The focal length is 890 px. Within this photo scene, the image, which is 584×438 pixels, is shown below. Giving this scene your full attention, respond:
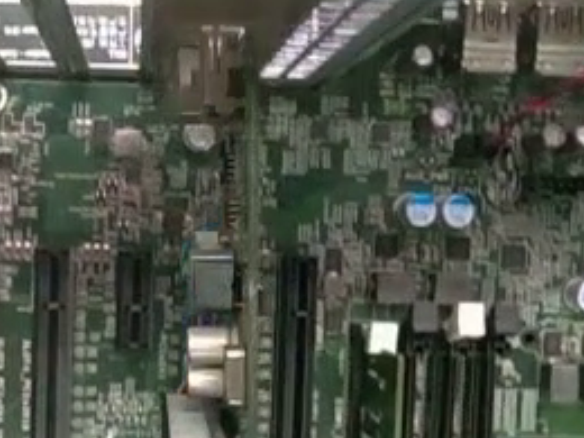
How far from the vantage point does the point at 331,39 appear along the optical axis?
17.1 cm

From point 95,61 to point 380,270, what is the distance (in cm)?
9.0

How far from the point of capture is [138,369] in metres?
0.22

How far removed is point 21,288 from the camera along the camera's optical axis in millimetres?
218

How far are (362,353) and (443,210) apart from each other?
0.137ft

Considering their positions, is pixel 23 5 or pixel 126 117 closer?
pixel 23 5

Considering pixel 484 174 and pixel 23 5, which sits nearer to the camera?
pixel 23 5

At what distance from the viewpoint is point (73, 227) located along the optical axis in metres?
0.22

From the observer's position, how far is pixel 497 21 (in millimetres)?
221

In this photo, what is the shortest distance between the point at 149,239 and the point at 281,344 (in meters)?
0.04

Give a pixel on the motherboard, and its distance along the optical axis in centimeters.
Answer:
[30,151], 21.9 centimeters

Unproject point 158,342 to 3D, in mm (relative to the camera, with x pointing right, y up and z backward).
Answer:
(-34, -32, -225)

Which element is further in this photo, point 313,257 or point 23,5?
point 313,257

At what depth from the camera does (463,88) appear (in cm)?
23.7

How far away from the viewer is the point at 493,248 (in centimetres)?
23.9

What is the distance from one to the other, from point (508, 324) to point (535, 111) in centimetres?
5.8

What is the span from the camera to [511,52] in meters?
0.22

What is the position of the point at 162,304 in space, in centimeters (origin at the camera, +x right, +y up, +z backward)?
(-3.3, -2.2, -22.5)
